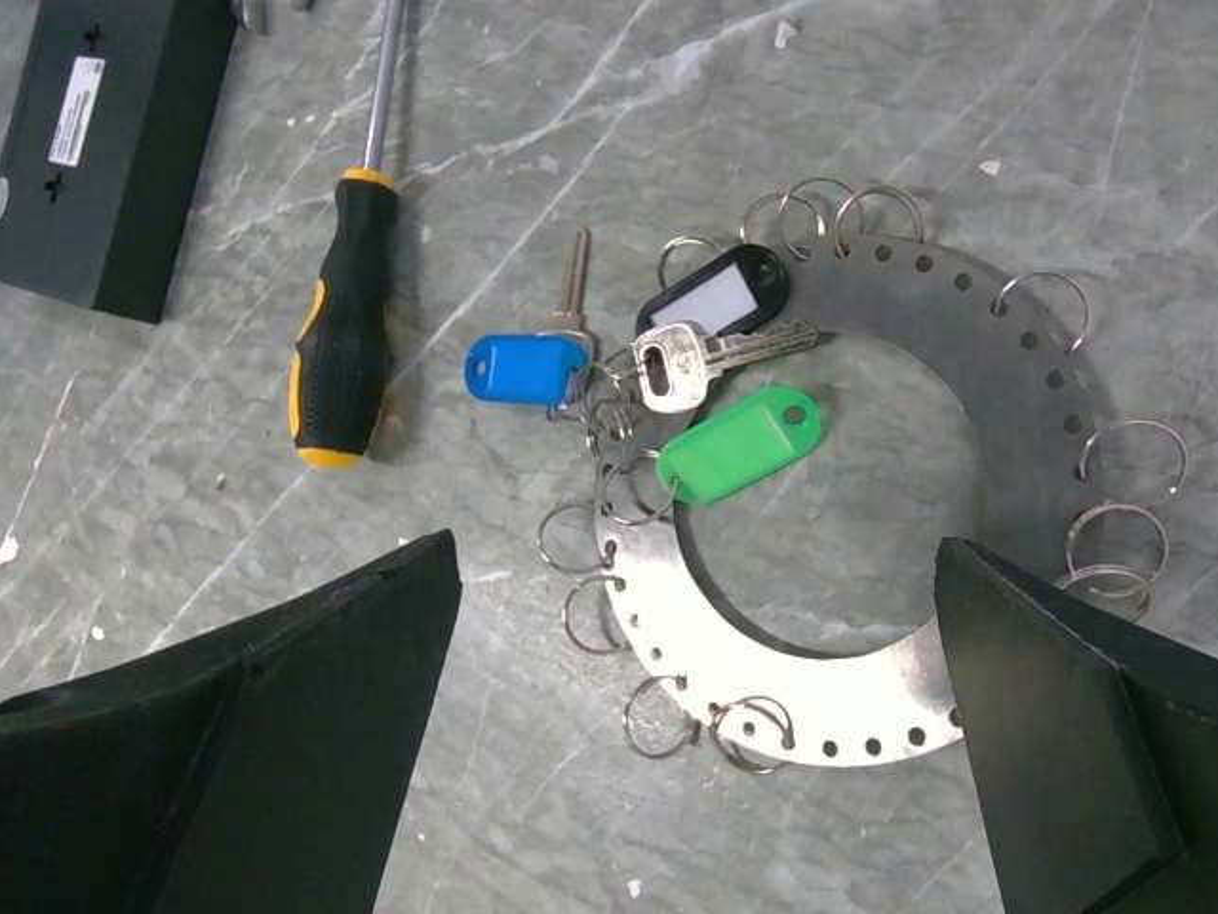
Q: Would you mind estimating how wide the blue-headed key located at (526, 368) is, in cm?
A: 2.2 centimetres
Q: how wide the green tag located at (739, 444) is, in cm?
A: 2.2 centimetres
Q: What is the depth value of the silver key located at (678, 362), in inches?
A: 9.3 inches
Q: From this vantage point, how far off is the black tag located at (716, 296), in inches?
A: 9.2 inches
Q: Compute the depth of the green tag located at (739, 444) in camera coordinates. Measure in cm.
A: 22.5 centimetres
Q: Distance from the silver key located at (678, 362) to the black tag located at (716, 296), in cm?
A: 2.2 centimetres
